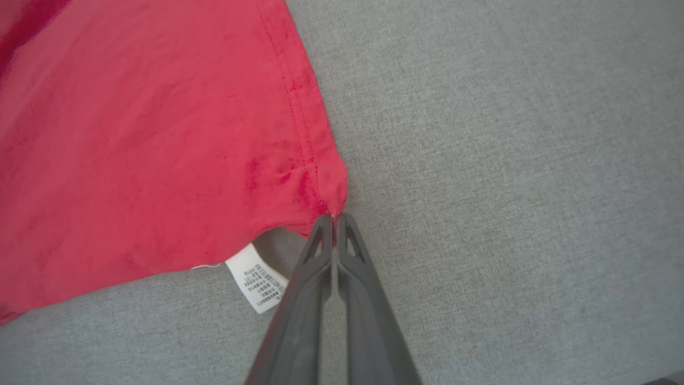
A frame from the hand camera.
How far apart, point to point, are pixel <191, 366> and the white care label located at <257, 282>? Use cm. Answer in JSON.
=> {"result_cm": 5.7}
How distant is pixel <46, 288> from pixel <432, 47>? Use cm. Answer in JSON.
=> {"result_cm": 26.0}
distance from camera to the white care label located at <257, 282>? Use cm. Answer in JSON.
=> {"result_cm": 12.4}
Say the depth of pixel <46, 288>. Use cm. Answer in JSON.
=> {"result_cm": 14.2}
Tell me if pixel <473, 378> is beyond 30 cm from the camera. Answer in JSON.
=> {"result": false}
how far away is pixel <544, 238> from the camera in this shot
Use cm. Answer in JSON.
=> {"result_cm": 12.3}
